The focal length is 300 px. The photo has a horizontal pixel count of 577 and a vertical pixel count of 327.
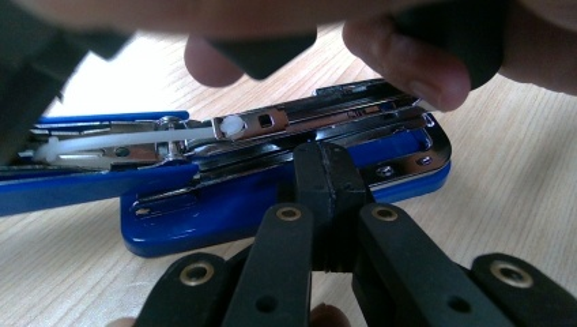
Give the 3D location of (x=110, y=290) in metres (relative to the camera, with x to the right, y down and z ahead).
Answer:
(-0.060, 0.043, 0.099)

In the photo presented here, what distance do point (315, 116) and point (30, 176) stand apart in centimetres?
8.7

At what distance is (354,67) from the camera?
172mm

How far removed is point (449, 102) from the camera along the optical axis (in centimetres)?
8.1

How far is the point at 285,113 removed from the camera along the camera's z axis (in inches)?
4.04

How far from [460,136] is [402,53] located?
8.6 centimetres

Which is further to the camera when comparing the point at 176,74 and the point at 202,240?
the point at 176,74

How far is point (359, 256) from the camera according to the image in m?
0.07

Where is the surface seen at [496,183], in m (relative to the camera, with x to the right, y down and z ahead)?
(0.094, 0.009, 0.132)

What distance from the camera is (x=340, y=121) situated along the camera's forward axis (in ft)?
0.36

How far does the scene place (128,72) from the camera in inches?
6.25

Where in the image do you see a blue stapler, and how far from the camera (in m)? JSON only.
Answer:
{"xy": [217, 210], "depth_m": 0.105}

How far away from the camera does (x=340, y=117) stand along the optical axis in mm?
110

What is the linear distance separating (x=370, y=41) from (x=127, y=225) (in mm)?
99

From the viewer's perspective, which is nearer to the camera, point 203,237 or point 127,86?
point 203,237

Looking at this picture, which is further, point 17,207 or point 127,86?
point 127,86

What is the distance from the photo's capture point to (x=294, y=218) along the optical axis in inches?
2.55

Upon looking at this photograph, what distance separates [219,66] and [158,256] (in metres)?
0.07
